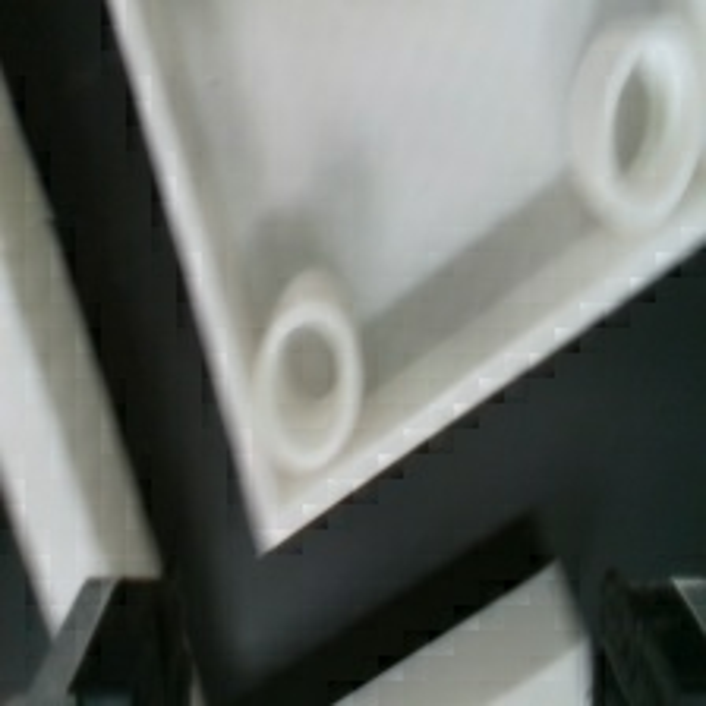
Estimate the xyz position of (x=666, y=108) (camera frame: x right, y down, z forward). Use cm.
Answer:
(10.8, -4.7, 17.5)

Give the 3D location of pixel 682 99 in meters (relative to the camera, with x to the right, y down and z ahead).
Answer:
(0.113, -0.048, 0.173)

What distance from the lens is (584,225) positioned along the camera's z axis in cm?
18.3

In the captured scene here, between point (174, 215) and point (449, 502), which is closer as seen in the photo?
point (174, 215)

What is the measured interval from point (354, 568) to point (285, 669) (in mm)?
39

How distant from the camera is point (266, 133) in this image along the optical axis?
171 millimetres

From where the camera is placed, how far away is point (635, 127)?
178 millimetres

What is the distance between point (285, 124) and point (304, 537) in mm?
90

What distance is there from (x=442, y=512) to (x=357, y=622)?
4.4cm

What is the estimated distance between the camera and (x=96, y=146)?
0.558ft

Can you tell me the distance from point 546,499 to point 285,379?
0.108m

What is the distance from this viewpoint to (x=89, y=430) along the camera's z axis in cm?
18.0

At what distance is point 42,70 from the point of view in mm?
165

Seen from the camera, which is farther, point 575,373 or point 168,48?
point 575,373

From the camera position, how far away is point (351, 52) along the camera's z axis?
0.552 feet

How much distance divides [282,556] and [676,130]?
170 millimetres

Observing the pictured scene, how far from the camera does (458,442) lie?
0.195 m

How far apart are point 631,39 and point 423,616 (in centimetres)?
14.3

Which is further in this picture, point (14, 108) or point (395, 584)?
point (395, 584)

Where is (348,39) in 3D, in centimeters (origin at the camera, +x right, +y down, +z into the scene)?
(-0.3, -5.8, 16.7)

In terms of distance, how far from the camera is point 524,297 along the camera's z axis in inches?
7.20
